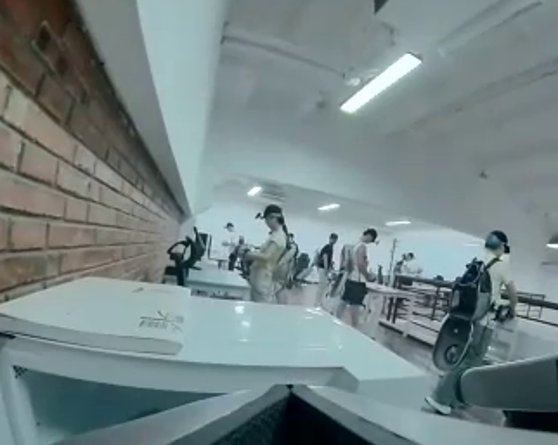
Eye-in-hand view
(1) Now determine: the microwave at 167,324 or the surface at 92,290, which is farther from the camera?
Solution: the surface at 92,290
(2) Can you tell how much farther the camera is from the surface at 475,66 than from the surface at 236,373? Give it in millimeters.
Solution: ~1820mm
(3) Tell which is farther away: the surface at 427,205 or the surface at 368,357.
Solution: the surface at 427,205
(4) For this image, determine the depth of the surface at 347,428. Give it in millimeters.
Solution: ~62mm
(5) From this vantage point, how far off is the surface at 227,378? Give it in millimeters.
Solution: ~204mm
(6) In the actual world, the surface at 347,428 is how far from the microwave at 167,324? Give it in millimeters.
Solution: ~237mm
